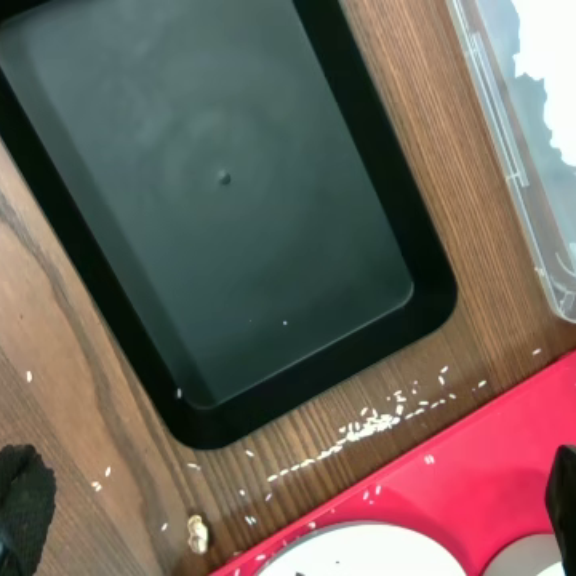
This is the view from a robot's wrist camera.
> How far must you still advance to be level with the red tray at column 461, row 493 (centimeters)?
20.0 cm
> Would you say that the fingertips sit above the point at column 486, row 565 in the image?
yes
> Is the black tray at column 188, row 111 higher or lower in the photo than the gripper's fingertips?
higher
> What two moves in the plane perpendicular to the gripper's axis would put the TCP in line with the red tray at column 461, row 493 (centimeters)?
11.7 cm to the right, 22.5 cm down
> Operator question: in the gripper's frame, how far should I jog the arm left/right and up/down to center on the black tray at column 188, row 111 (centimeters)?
6.6 cm to the left, 3.3 cm up
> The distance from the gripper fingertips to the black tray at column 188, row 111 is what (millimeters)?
257 mm
